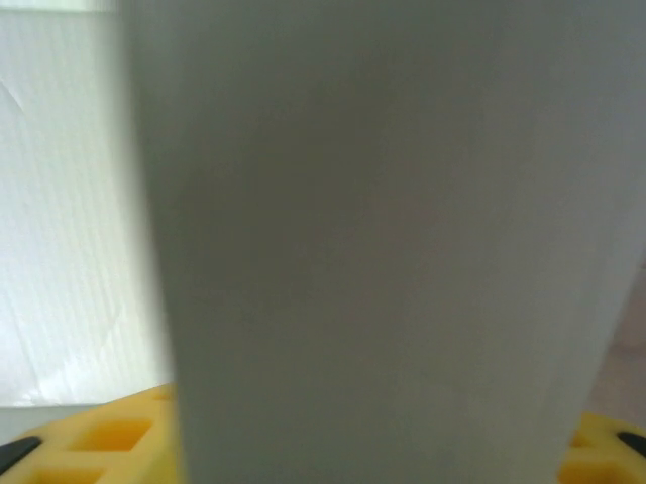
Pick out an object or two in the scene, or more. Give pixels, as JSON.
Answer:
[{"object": "blurred card panel", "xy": [374, 242]}]

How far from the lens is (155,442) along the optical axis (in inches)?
2.42

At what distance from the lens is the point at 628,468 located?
2.11 inches

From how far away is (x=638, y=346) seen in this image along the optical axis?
0.250 ft

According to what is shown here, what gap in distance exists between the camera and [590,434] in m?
0.062
